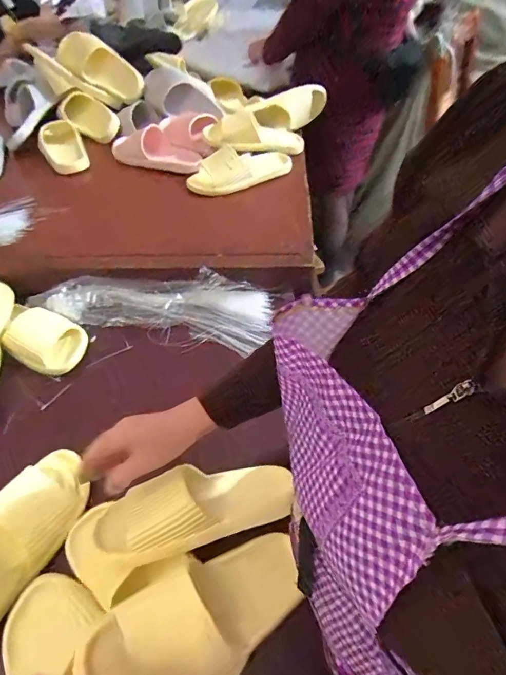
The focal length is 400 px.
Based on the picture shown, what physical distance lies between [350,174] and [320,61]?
1.279ft

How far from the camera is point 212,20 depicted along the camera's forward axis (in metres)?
1.628

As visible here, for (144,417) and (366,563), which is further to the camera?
(144,417)

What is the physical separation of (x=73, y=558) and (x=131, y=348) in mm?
351

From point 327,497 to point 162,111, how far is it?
3.632 feet

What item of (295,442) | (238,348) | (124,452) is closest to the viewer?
(295,442)

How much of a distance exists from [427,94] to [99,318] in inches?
55.66

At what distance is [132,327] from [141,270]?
0.109m

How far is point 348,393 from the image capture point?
0.253 meters

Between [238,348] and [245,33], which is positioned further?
[245,33]

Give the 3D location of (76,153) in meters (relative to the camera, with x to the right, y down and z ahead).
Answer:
(-0.457, -0.475, 1.025)

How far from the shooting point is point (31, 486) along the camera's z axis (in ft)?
1.713

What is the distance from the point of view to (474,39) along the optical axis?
1461 millimetres

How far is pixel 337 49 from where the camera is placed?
1.196m

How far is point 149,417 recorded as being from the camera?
0.446 metres

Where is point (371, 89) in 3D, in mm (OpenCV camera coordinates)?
(390, -815, 1304)

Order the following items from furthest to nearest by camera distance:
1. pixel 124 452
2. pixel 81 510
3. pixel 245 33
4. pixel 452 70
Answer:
pixel 245 33 → pixel 452 70 → pixel 81 510 → pixel 124 452

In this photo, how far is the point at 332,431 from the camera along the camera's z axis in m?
0.276

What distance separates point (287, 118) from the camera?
3.367 ft

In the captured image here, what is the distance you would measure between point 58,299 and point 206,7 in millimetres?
1557

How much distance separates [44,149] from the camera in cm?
97.0

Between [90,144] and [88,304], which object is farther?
[90,144]

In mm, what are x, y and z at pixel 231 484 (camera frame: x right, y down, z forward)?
(-28, 194, 523)
